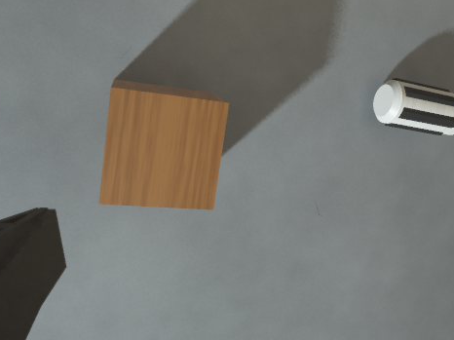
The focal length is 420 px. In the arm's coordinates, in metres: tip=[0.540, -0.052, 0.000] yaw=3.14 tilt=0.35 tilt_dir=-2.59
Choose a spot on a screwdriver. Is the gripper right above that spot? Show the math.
Screwdriver: at (435, 111)
Going straight down, the gripper lands at: (217, 150)
Offset right in the picture ≈ 0.120 m
Offset up in the picture ≈ 0.009 m
Picture right, in the arm's axes = (cos(yaw), sin(yaw)) = (cos(3.14), sin(3.14)) = (-1.000, 0.002)
Picture up, in the arm's axes = (-sin(yaw), cos(yaw)) = (-0.002, -1.000)
Move = offset right × picture right + offset up × picture up = 0.120 × (-1.000, 0.002) + 0.009 × (-0.002, -1.000) = (-0.120, -0.009) m
Target = tip + move = (0.540, -0.052) + (-0.120, -0.009) = (0.420, -0.061) m
Distance to move = √((-0.120)² + (-0.009)²) = 0.120 m
Lined up (within 0.02 m)? 0.120 ≥ 0.02, so no
